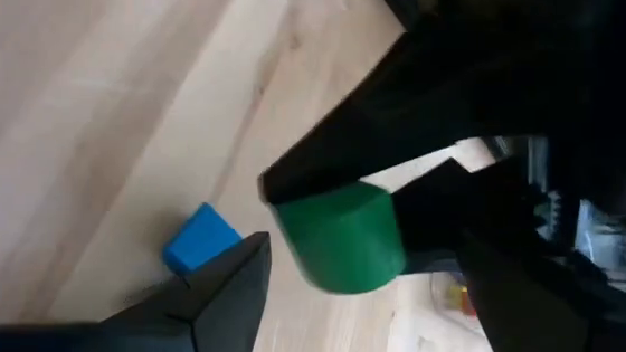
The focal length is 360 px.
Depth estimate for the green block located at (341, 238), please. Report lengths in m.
0.095 m
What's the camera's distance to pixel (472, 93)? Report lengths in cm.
8.2 cm
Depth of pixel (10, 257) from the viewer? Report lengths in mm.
139 mm
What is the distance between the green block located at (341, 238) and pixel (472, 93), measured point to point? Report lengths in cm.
4.8 cm
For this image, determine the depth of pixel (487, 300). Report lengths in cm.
8.2 cm
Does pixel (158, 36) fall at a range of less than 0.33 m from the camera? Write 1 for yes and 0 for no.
1
